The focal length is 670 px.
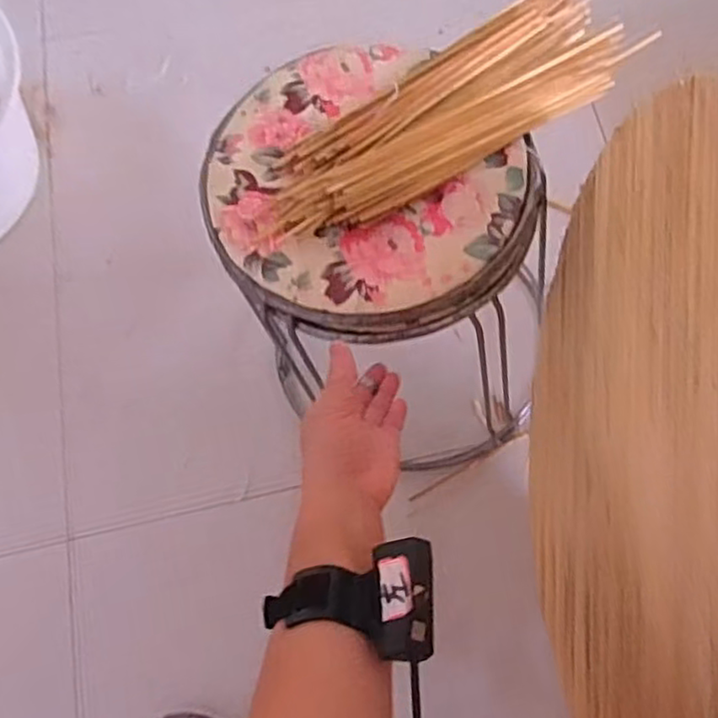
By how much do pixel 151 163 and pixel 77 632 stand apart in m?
0.654

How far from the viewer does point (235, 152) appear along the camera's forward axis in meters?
0.647

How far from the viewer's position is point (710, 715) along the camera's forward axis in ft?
1.161

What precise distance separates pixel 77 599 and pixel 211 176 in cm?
52.9

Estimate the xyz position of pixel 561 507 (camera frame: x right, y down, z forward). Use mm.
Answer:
(212, 156, 662)

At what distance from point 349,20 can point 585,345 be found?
0.790 metres

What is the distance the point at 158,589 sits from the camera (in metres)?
0.849

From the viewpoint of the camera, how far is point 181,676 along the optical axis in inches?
31.70

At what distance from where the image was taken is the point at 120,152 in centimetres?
112.5

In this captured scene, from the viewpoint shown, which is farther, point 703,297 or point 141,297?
point 141,297

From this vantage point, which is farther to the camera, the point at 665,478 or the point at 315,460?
the point at 315,460

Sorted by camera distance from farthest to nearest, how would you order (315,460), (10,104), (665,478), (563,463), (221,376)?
(10,104) → (221,376) → (563,463) → (315,460) → (665,478)

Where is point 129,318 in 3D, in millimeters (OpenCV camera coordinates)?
(-295, -47, 1013)

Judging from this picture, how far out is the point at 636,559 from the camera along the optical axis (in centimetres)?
47.0

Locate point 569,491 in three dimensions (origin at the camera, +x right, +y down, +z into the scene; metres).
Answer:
(0.211, 0.134, 0.636)

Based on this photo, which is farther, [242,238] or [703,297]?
[242,238]

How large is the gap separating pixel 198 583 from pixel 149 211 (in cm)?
53.6

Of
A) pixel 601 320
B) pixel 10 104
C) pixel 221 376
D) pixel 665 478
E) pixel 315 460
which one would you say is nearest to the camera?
pixel 665 478

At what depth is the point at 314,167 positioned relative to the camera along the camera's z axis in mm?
612

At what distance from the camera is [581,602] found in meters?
0.593

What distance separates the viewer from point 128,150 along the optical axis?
112.7cm

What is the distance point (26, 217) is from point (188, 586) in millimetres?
595

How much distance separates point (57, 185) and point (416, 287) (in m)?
0.760
